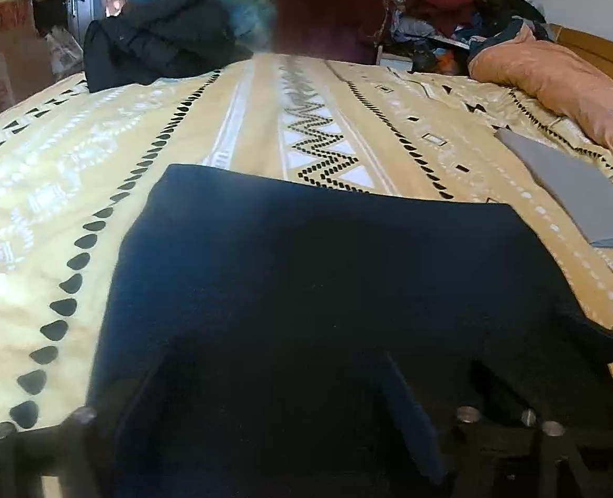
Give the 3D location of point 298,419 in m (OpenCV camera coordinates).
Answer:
(-0.002, 0.060, 0.102)

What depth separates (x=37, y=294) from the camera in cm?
15.1

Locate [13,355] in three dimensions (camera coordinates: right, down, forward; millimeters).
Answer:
(-159, 57, 113)

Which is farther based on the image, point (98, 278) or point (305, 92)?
point (305, 92)

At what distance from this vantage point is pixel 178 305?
0.135m

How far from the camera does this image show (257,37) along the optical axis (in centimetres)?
117.8

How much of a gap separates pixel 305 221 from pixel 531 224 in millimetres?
313

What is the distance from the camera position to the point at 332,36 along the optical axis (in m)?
1.240

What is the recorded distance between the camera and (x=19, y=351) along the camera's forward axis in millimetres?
117

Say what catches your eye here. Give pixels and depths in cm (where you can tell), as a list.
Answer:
- yellow patterned bedspread (20, 210): 21.7 cm
- dark navy pants (324, 273)
- pink pillow (611, 111)
- folded grey cloth (579, 193)

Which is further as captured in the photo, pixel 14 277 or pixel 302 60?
pixel 302 60

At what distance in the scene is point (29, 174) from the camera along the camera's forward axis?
10.53 inches

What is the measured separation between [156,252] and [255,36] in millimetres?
1372

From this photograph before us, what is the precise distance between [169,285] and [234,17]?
89.2 centimetres

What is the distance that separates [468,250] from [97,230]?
0.880ft

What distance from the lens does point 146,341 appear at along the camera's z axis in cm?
11.8

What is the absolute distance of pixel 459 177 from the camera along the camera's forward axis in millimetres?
388

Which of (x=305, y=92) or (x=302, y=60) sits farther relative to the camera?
(x=302, y=60)
